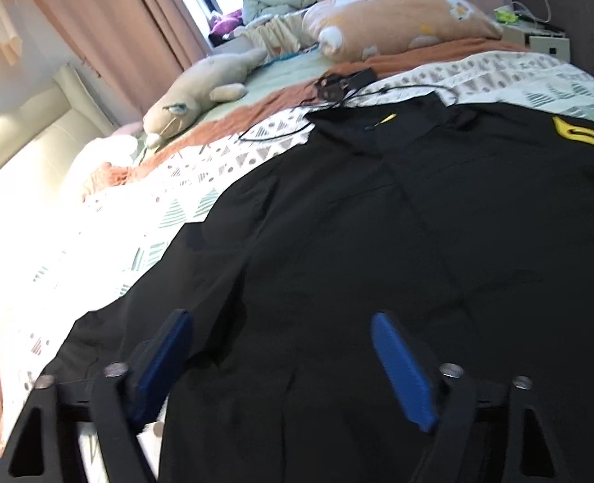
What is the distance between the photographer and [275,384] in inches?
8.13

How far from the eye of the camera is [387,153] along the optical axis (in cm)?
35.0

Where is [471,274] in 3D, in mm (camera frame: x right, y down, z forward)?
(150, 28, 203)

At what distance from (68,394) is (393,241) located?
0.883 feet

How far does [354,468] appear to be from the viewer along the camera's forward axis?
13.9 cm

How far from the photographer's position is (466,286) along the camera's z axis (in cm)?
19.9

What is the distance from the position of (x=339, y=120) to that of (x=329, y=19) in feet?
1.969

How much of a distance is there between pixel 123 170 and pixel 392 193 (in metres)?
0.941

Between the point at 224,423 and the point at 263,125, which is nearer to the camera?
the point at 224,423

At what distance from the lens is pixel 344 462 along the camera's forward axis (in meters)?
0.144

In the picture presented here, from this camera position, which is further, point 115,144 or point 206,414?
point 115,144

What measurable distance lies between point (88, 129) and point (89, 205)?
84.8cm

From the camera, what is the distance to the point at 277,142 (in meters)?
0.523

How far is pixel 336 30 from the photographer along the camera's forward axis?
0.680m

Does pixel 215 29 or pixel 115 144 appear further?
pixel 215 29

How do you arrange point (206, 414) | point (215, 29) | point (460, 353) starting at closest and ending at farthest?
point (460, 353) → point (206, 414) → point (215, 29)

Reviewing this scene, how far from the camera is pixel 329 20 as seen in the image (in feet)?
2.301

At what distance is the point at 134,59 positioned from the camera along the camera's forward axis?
1.049 meters

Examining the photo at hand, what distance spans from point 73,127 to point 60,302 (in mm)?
1103

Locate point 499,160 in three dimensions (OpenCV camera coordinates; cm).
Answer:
(25.0, -9.7, 26.3)

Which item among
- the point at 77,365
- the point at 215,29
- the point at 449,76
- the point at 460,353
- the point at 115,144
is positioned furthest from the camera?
the point at 215,29

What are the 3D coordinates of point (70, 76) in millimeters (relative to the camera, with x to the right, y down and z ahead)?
(-1262, -935, 951)

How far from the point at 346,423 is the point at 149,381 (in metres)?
0.151
